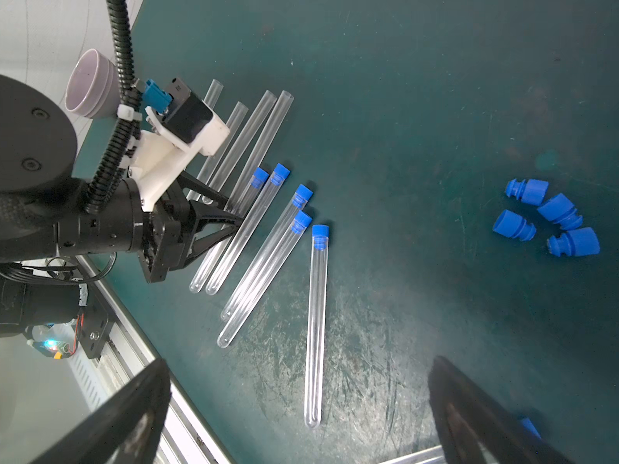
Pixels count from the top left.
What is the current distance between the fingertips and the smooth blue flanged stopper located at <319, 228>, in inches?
about 6.2 inches
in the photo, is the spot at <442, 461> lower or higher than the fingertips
lower
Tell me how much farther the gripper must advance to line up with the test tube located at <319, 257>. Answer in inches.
about 5.8 inches
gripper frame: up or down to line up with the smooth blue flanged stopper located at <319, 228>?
down
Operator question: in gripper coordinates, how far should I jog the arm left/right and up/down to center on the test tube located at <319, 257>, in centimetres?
2.1 centimetres to the right, 4.8 centimetres down
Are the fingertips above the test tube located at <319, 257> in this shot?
no
